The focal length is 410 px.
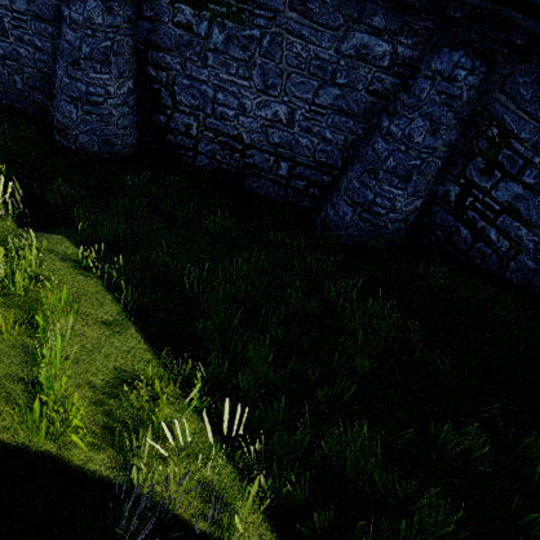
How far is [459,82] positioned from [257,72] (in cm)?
460

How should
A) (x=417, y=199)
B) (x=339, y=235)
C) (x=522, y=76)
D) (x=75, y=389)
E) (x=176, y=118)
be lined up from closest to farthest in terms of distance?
(x=75, y=389), (x=522, y=76), (x=417, y=199), (x=339, y=235), (x=176, y=118)

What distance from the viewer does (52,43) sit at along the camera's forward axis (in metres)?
11.0

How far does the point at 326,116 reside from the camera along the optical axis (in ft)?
34.4

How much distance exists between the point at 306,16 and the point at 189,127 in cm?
431

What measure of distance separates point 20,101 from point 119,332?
10.5m

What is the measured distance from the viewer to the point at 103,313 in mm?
6340

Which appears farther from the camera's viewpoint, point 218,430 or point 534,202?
point 534,202

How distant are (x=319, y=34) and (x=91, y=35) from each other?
17.7ft

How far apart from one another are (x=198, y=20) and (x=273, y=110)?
8.99ft

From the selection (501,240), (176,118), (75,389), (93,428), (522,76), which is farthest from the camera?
(176,118)

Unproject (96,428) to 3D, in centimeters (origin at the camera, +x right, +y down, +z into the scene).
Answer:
(-204, 185, 479)

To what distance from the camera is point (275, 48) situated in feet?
31.9

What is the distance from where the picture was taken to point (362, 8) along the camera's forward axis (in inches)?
346

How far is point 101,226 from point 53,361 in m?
4.00

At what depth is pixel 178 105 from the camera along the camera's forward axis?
1129 cm

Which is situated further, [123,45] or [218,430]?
[123,45]

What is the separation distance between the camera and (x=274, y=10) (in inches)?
363

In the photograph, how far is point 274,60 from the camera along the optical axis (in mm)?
9896

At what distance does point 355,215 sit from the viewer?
33.4ft

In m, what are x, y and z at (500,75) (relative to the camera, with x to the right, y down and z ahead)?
(4.53, -3.84, 8.31)

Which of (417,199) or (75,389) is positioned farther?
(417,199)

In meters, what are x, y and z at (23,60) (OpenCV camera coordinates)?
(-7.11, -6.05, 11.53)
